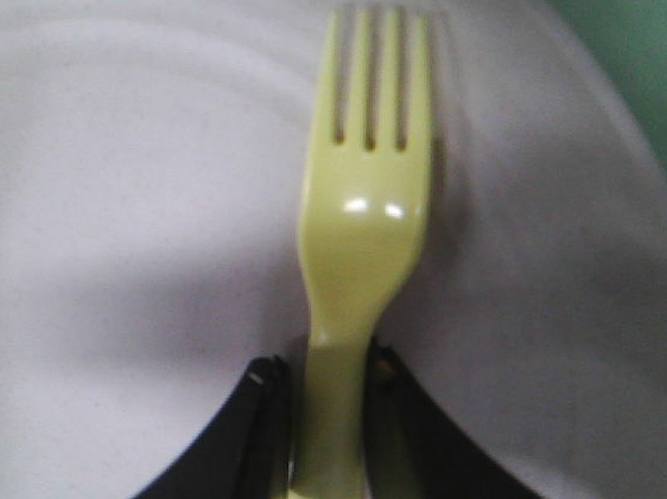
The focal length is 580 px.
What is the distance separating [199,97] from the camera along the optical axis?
0.121m

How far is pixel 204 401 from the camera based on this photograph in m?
0.135

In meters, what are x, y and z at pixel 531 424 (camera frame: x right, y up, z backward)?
(0.041, -0.037, -0.125)

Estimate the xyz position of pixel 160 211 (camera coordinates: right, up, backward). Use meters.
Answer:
(-0.038, 0.008, -0.127)

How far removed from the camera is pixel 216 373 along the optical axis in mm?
132

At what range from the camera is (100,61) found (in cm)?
12.2

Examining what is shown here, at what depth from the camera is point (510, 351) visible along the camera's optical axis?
121 millimetres

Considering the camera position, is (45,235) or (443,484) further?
(45,235)

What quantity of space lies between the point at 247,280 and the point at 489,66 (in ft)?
0.211

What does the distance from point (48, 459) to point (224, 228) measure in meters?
0.076

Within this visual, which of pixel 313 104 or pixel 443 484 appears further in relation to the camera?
pixel 313 104

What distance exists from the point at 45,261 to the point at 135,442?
1.90 inches

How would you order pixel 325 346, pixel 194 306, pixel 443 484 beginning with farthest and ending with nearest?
pixel 194 306, pixel 325 346, pixel 443 484

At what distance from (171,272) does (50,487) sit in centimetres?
6.7

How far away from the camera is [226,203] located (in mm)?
124

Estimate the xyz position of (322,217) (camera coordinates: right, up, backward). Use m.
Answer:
(-0.002, 0.006, -0.108)

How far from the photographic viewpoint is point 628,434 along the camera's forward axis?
4.94 inches

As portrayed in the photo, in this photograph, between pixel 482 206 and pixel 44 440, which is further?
pixel 44 440

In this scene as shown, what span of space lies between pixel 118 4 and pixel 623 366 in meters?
0.127

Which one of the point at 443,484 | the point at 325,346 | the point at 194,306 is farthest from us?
the point at 194,306

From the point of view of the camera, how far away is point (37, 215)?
0.131 metres

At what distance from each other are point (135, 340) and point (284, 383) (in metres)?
0.049

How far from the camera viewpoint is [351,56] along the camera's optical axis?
0.345 ft
